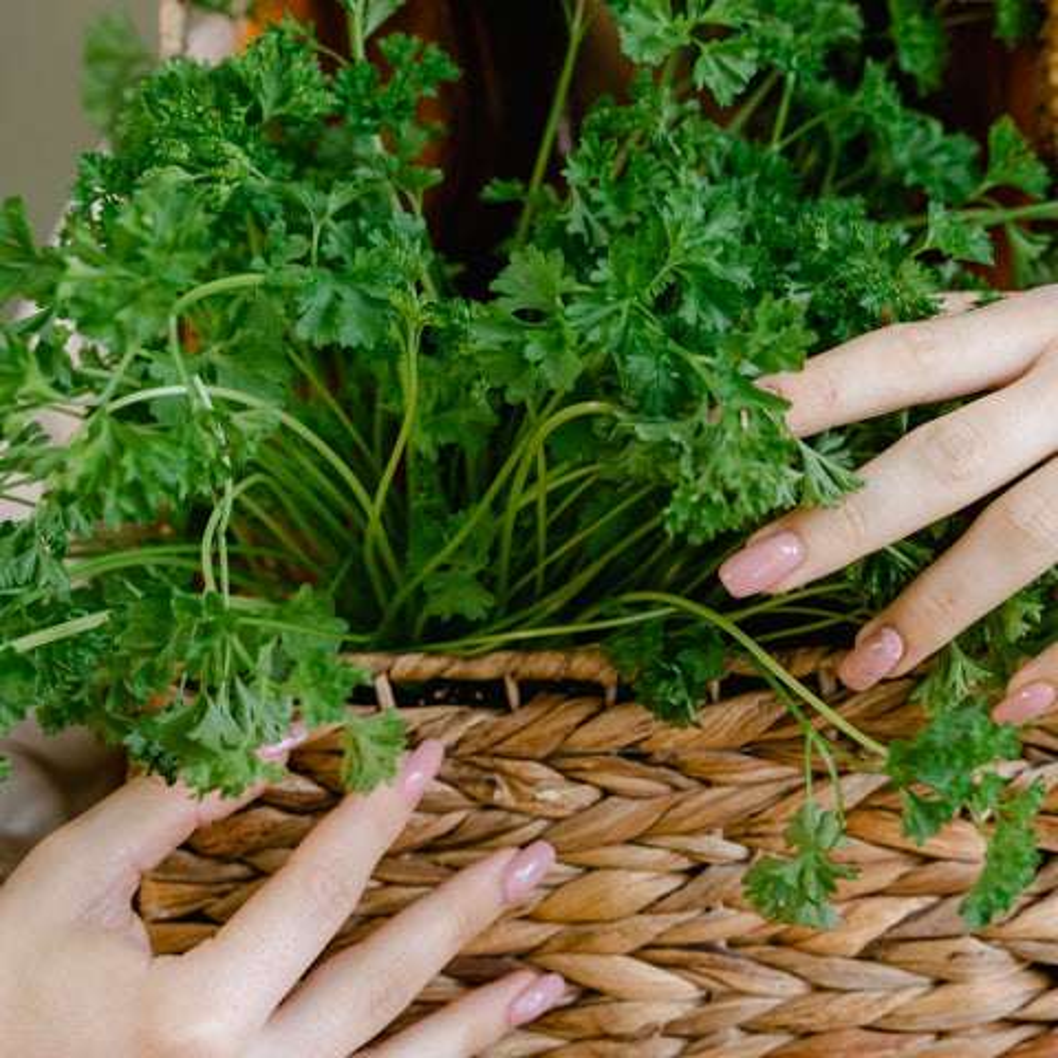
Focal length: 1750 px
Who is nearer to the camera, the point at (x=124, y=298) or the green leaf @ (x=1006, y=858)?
point at (x=124, y=298)
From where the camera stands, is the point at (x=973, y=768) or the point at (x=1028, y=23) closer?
point at (x=973, y=768)
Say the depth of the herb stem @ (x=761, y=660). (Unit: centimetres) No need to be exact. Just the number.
33
